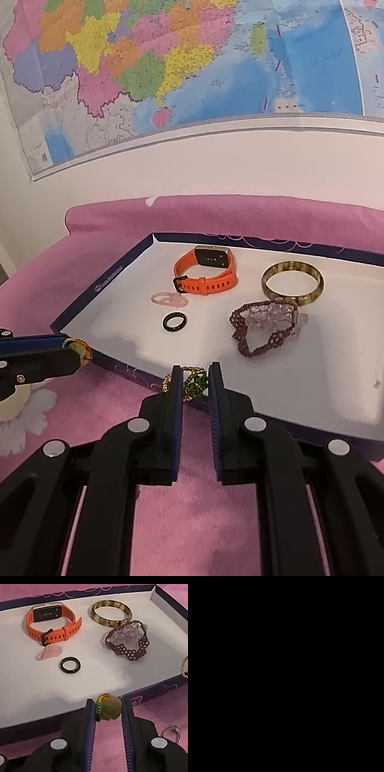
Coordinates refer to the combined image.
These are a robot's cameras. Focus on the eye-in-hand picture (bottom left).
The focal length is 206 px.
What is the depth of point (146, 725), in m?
0.093
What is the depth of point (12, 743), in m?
0.153
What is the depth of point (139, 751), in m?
0.076
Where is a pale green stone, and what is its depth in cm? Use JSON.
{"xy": [109, 708], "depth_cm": 12.7}
